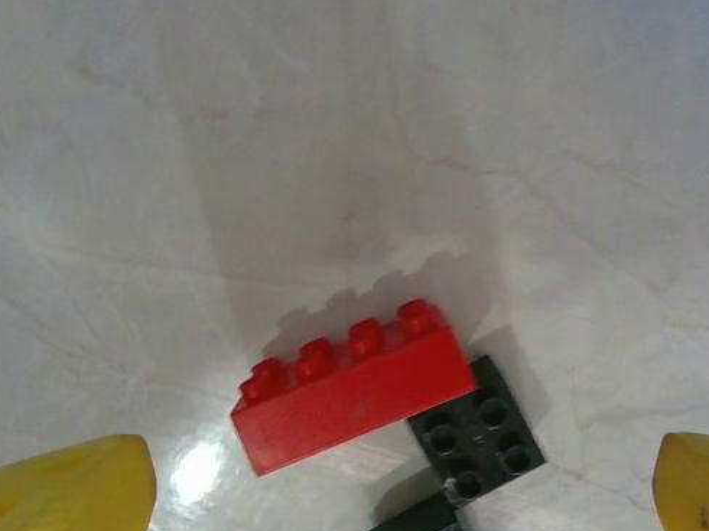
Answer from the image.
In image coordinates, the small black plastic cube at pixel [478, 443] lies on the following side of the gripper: right.
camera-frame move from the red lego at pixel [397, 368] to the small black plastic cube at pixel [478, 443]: 24 mm right, 25 mm down and 16 mm forward
